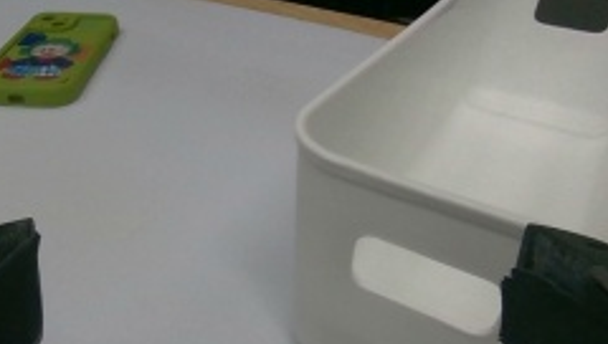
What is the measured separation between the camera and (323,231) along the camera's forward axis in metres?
0.16

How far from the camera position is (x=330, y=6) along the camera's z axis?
202.6cm

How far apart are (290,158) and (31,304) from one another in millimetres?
248

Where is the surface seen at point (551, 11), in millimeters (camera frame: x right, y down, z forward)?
(151, -99, 381)

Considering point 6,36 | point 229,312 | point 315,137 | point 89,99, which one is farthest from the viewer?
point 6,36

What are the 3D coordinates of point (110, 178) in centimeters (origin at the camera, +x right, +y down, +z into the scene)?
(-10.7, 0.3, 29.2)

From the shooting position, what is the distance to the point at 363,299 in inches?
6.62

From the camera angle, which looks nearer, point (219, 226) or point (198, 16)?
point (219, 226)

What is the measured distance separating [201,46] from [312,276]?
0.32 meters

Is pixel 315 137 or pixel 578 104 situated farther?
pixel 578 104

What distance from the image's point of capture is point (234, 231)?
264 millimetres

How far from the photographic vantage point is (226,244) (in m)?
0.26

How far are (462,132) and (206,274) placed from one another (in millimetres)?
192

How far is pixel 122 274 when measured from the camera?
23.3cm

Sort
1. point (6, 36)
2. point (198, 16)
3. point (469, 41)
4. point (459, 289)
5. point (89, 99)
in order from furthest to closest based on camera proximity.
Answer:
point (198, 16) > point (6, 36) > point (89, 99) > point (469, 41) > point (459, 289)

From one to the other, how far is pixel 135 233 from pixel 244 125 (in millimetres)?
118

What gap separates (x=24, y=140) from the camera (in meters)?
0.32

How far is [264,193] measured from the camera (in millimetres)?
291

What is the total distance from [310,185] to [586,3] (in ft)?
0.98

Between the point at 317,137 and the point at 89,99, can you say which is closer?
the point at 317,137

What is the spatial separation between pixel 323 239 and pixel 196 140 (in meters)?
0.18

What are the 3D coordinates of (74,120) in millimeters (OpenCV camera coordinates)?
(-149, -34, 343)

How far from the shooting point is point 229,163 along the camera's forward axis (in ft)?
1.02
